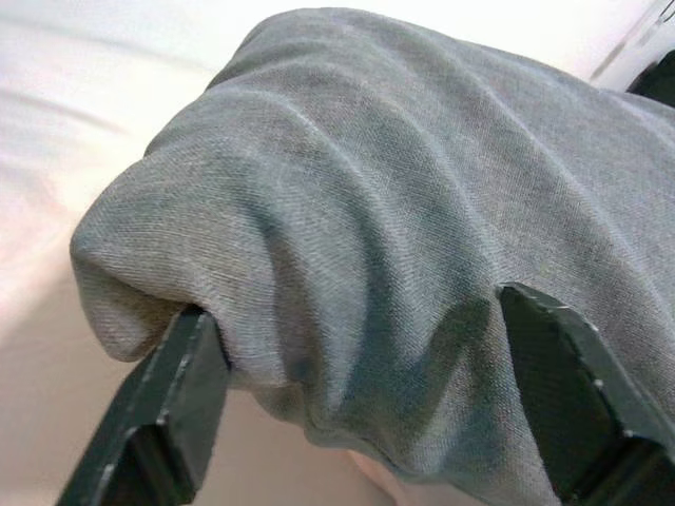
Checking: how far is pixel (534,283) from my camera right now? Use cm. approximately 12.2cm
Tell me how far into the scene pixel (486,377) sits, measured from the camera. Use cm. approximately 10.8cm
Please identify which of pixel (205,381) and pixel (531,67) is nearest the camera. pixel (205,381)
